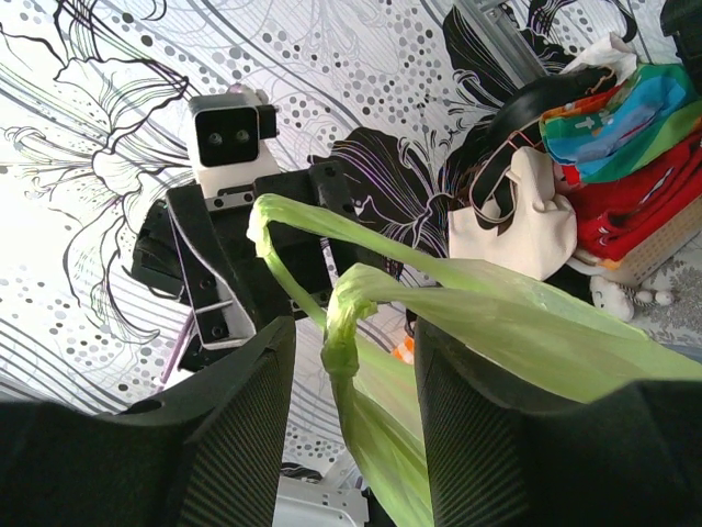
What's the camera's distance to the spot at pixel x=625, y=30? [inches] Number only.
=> 24.5
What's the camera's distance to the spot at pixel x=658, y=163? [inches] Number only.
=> 23.4
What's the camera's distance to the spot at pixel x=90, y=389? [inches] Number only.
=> 30.1
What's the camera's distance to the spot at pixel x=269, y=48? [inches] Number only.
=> 27.7
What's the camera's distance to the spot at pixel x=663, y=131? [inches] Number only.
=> 23.3
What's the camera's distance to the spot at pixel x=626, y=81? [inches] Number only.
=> 25.8
